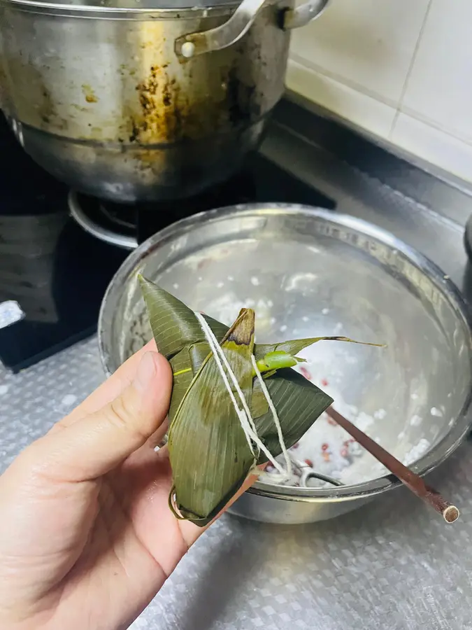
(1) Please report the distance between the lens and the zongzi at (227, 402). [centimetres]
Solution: Its depth is about 31.5 centimetres.
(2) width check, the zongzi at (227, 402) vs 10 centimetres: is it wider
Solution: nope
